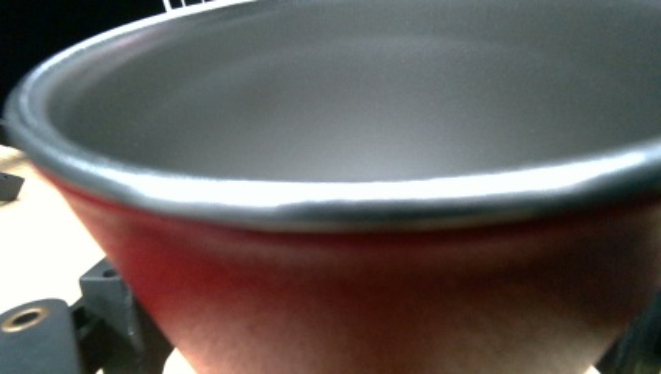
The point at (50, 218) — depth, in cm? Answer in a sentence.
The distance between the lens and the point at (50, 218) is 26.5 centimeters.
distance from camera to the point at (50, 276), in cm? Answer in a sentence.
In camera coordinates, the point at (50, 276) has a depth of 21.6 centimeters.
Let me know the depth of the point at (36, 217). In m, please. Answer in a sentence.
From the viewpoint of this photo, the point at (36, 217) is 0.268 meters away.
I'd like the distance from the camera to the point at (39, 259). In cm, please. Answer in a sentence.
The distance between the lens and the point at (39, 259) is 23.0 centimeters.
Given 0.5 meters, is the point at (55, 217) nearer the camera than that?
yes
